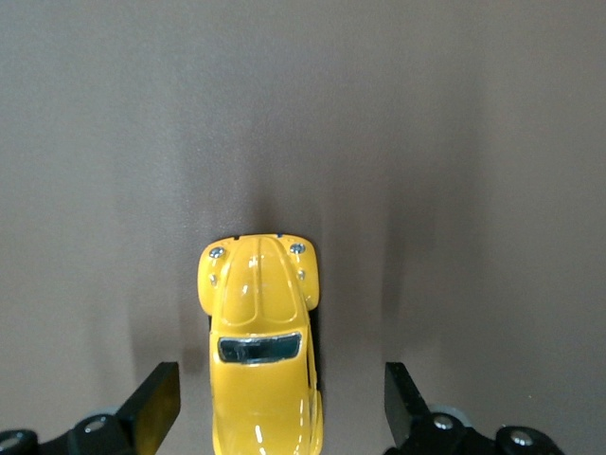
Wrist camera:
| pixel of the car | x=260, y=341 |
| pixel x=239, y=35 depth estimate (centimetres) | 14.6 |
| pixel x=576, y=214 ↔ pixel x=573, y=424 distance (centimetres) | 10.1 |
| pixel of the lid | Not in view. |
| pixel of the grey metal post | No grey metal post in this image. |
